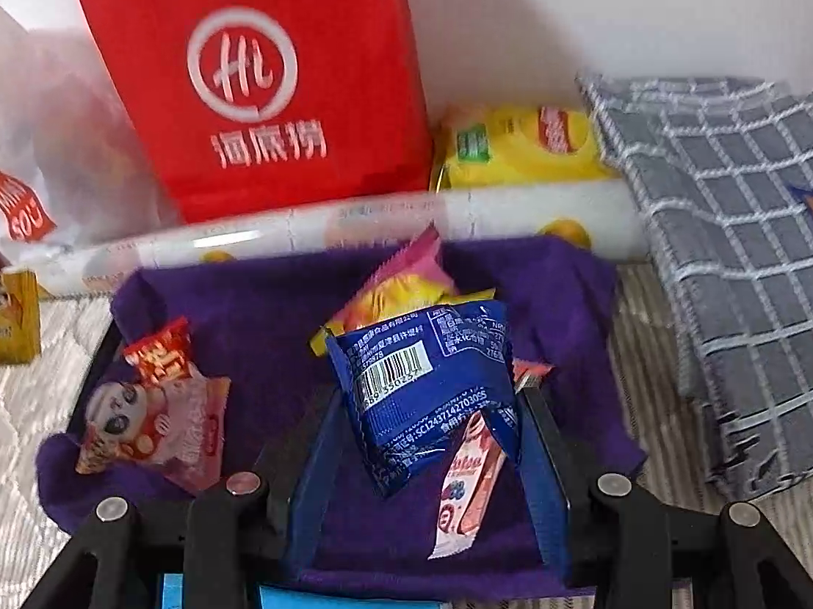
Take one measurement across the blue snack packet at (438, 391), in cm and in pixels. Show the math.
Actual span ~ 4.2 cm
Opposite edges: (352, 417), (510, 370)
Apparent span = sqrt((510 - 352)**2 + (417 - 370)**2) = 165 px
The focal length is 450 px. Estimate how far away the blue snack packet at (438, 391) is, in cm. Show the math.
Depth = focal length * actual span / apparent span = 450 * 4.2 / 165 = 11.5 cm
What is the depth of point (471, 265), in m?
0.292
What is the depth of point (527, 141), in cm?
35.1
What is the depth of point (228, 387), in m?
0.266
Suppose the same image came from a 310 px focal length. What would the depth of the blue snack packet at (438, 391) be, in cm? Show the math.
Depth = focal length * actual span / apparent span = 310 * 4.2 / 165 = 7.9 cm
